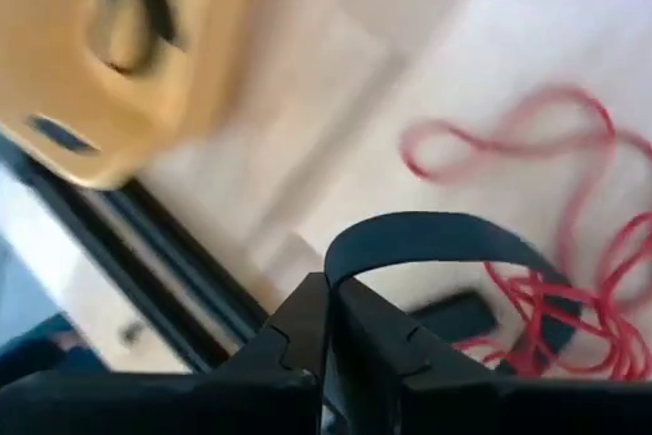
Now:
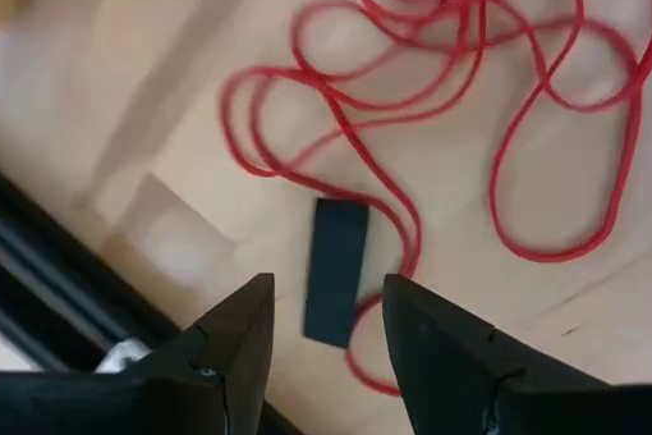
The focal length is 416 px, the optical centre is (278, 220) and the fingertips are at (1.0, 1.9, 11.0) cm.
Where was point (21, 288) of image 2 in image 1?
[193, 315]
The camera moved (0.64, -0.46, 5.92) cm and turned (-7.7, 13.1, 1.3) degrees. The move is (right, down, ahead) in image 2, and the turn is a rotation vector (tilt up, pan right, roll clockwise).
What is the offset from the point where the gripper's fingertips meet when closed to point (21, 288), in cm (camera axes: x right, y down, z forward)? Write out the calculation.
Match in image 1: (193, 315)
Lens distortion: small
Corrected for the turn = (193, 315) rotated by (7.7, -13.1, -1.3) degrees = (92, 265)
Parallax in x = 92 - 21 = 71 px
Pixels from centre = 92 - 278 = -186 px
Depth = (focal length × move right - pixels from centre × move ahead) / parallax = (416 × 0.64 - (-186) × 5.92) / 71 = (266.24 - (-1101.12)) / 71 = 1367.36 / 71 = 19.3 cm
Right of the camera ≈ -12.1 cm
Down from the camera ≈ 3.2 cm
From the fingertips = (right, down, depth) - fingertips = (-12.1, 3.2, 19.3) - (1.0, 1.9, 11.0) = (-13.1, 1.3, 8.3) cm
Would closing now pinch that exact spot? no
